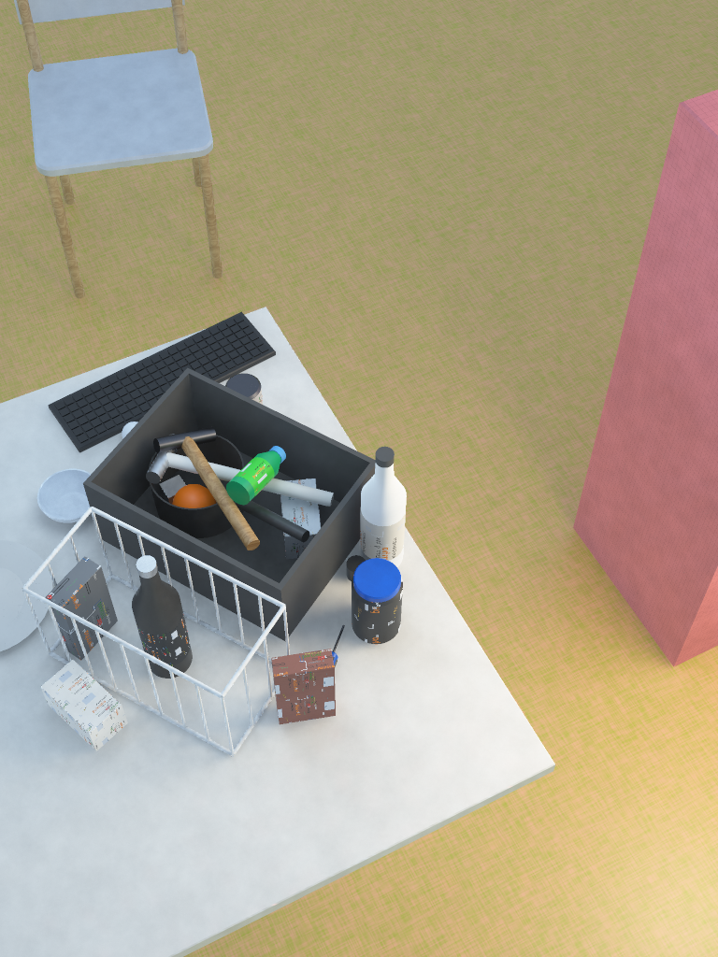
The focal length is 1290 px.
How far apart, point to point, are the point at (631, 39) and the point at (309, 439) in meters? Just the number.
2.57
How far would I have to move to get from the hammer at (230, 473) to the jar at (376, 601) in a straight line in meters? Just the number.
0.37
Range to the hammer at (230, 473) in meters? Just the number.
2.24
the camera and the jar at (376, 601) more than 1 metre apart? (yes/no)
Yes.
What's the distance to the bowl at (64, 495) from the camera position in meters? Just the number.
2.36
Quick check: how far is the point at (696, 443) from the point at (352, 811) in meters? Just the number.
0.96
Which object has the greater depth, the point at (24, 278) or the point at (717, 191)?
point at (24, 278)
In this photo, does the point at (309, 439) lie less than 1 metre from the point the shot was taken from? (yes/no)
No.
